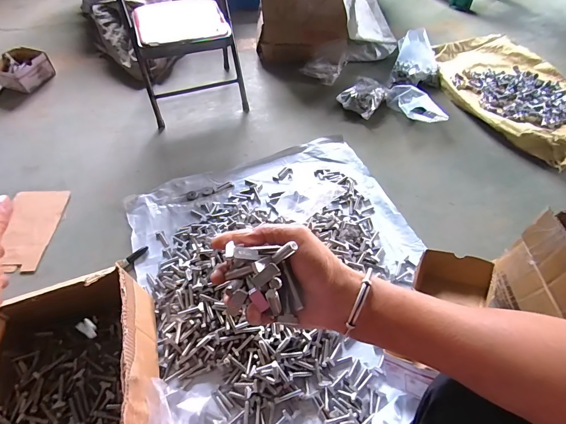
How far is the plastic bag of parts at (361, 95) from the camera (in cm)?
117.3
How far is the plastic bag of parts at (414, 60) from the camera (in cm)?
118.3
